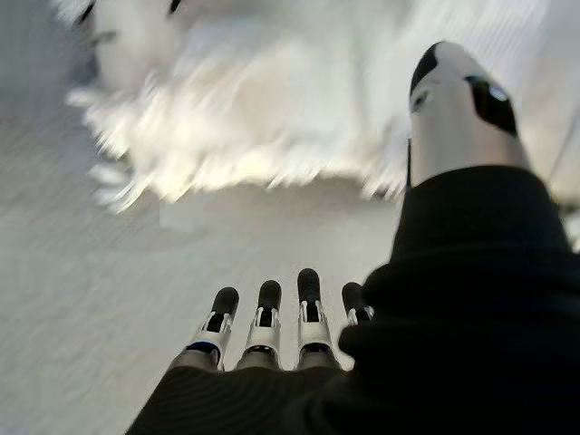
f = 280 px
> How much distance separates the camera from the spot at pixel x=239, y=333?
39.2cm
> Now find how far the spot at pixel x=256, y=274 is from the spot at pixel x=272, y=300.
26.0cm
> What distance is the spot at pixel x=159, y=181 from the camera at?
29.0cm
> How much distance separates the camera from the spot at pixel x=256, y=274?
39.2cm
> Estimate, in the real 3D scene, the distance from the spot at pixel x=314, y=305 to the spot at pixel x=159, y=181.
22.8cm
